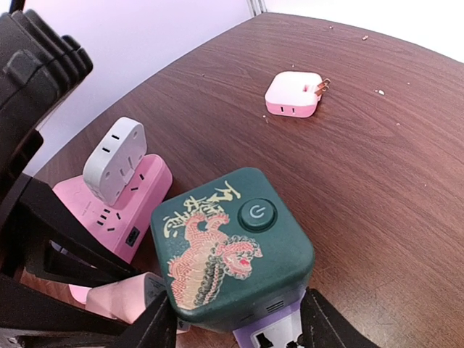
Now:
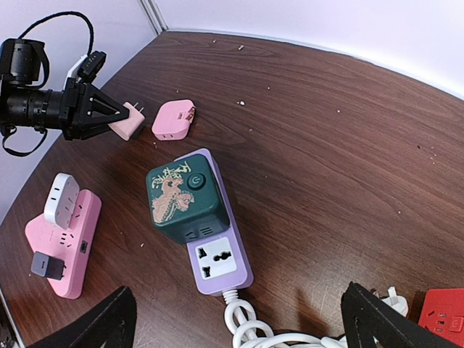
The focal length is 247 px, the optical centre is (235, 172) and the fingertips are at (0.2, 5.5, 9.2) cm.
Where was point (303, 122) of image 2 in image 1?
[455, 128]
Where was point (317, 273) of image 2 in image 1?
out of view
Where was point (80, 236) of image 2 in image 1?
[132, 220]
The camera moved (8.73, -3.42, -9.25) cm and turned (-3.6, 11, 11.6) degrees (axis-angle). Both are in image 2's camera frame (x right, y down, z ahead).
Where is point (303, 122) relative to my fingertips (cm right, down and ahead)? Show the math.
In image 1: (455, 128)
Lens distortion: too large to triangulate
Depth by eye ≈ 30.9 cm
Right of the camera ≈ 8.9 cm
Down from the camera ≈ -6.6 cm
From the fingertips = (right, down, depth) - fingertips = (8.9, -6.6, 30.9) - (0.2, 5.5, 9.2) = (8.7, -12.1, 21.7) cm
Would closing now pinch that exact spot? no
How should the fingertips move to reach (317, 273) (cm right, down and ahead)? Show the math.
In image 1: out of view, so can't triangulate
Depth by eye ≈ 21.6 cm
Right of the camera ≈ 7.9 cm
Down from the camera ≈ 9.8 cm
From the fingertips = (right, down, depth) - fingertips = (7.9, 9.8, 21.6) - (0.2, 5.5, 9.2) = (7.7, 4.3, 12.4) cm
Would closing now pinch that exact spot? no
